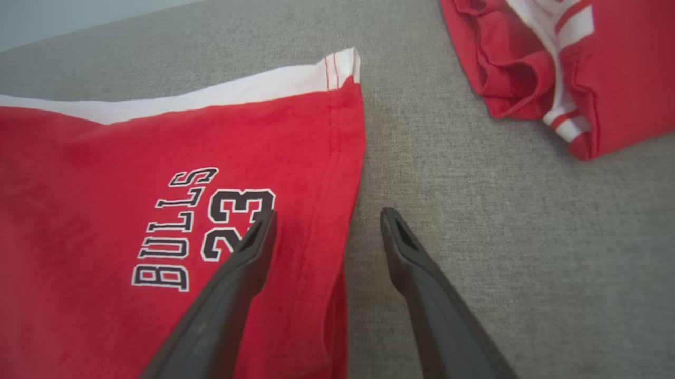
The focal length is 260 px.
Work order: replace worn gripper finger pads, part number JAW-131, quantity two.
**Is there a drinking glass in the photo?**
No, there isn't.

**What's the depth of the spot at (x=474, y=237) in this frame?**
I'd say 10.1 cm.

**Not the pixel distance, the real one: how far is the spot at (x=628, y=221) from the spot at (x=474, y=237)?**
Best guess: 6.3 cm.

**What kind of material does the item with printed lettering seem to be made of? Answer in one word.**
Fabric

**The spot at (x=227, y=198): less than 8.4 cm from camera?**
No

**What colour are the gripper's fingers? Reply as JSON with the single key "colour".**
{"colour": "black"}

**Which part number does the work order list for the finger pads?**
JAW-131

